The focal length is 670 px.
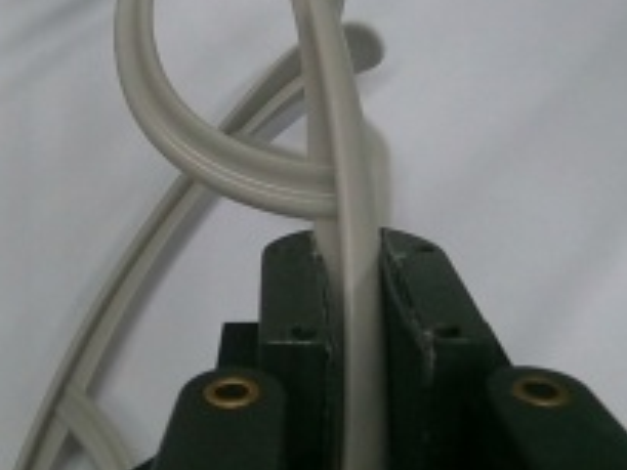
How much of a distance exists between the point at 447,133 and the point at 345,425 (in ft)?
0.629

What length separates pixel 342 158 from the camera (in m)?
0.105

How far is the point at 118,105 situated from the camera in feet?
0.839

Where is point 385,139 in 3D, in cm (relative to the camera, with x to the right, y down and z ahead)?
(2.7, -3.6, 25.8)

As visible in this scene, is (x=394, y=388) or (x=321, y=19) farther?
(x=321, y=19)

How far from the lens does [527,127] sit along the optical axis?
0.267 metres

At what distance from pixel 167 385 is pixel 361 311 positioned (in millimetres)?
125

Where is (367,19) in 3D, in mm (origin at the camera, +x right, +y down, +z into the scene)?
(23, -93, 291)

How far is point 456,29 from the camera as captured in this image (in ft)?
0.960

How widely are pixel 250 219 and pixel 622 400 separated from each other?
134 mm

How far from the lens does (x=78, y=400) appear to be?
0.612 feet

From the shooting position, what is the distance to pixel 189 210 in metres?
0.227

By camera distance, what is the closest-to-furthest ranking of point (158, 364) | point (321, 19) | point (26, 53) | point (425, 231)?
point (321, 19) → point (158, 364) → point (425, 231) → point (26, 53)

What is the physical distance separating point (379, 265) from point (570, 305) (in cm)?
15.2

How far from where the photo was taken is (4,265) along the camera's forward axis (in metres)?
0.217

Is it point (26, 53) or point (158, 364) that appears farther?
point (26, 53)

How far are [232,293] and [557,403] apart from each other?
15.9 cm

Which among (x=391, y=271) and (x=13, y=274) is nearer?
(x=391, y=271)

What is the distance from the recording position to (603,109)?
0.903 feet

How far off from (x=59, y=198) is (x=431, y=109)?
14.6cm

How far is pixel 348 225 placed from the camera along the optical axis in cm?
9.9

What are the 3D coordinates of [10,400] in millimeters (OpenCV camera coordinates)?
(-91, 50, 195)

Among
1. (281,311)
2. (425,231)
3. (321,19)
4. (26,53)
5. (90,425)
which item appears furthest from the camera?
(26,53)
